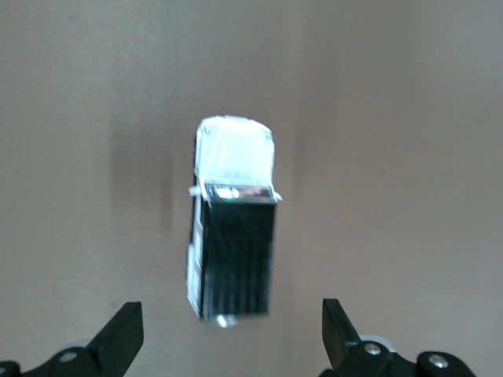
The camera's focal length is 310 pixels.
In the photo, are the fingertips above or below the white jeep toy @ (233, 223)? Below.
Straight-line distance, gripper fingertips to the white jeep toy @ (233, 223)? 4.9 cm.
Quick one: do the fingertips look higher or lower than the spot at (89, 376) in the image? Higher.
